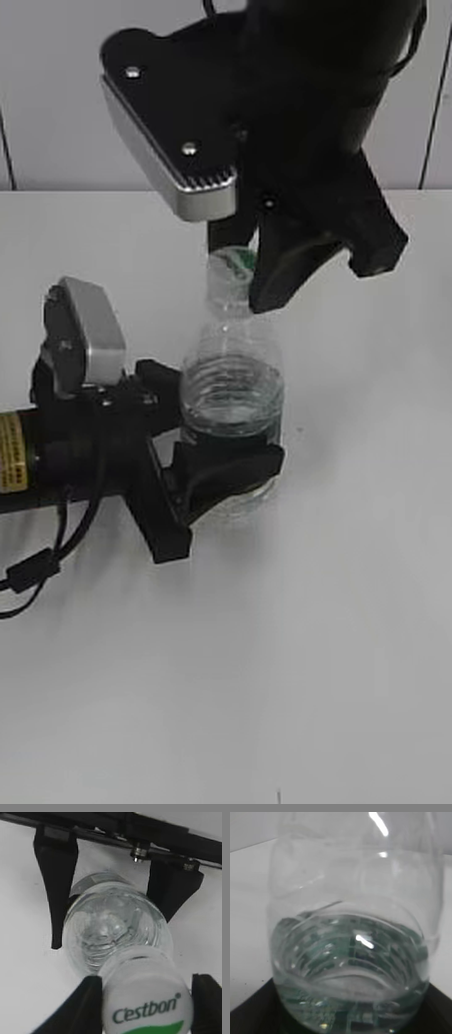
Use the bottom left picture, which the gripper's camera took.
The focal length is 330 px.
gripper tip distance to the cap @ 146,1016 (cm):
1.6
